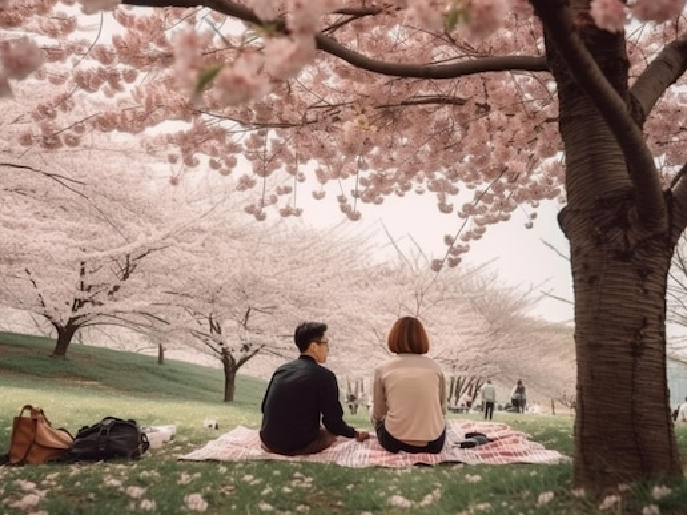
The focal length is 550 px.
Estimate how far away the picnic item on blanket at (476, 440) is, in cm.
599.2
